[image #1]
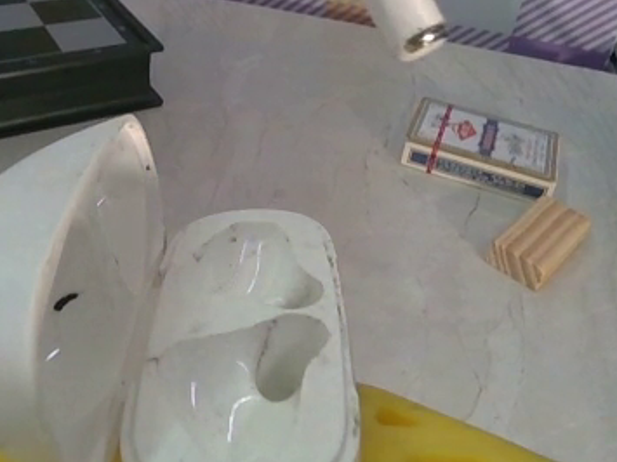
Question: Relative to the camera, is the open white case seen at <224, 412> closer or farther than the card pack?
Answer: Closer

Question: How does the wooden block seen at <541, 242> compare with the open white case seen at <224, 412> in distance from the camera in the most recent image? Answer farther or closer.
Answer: Farther

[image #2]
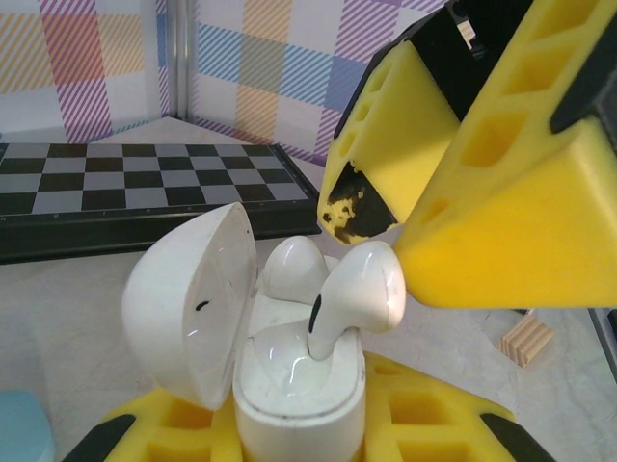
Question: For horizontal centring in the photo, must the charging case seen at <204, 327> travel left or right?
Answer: Right

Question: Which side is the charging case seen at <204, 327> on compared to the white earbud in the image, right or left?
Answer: Left

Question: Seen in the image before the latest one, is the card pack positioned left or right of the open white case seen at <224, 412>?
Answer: Right

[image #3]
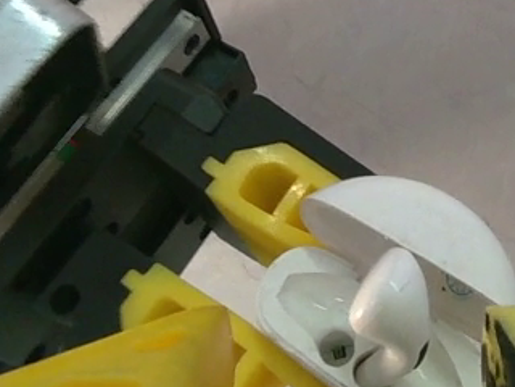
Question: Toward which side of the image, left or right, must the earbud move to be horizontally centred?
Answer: Left

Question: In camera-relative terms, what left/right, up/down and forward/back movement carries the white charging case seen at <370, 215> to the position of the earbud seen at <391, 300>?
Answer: Right 0.3 centimeters; down 1.4 centimeters; back 0.7 centimeters

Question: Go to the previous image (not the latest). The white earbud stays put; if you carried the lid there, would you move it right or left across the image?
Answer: Right

